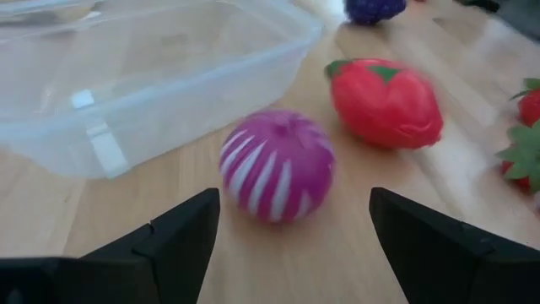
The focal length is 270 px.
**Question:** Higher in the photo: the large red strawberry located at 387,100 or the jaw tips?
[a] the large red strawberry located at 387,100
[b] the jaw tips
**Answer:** [a]

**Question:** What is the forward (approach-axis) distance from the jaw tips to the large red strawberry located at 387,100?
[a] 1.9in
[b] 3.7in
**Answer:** [a]

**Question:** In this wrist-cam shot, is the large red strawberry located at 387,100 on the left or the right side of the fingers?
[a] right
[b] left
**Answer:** [a]

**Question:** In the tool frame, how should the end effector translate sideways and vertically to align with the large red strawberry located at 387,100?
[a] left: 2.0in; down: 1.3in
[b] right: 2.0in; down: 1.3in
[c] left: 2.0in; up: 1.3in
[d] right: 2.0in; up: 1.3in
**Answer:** [d]

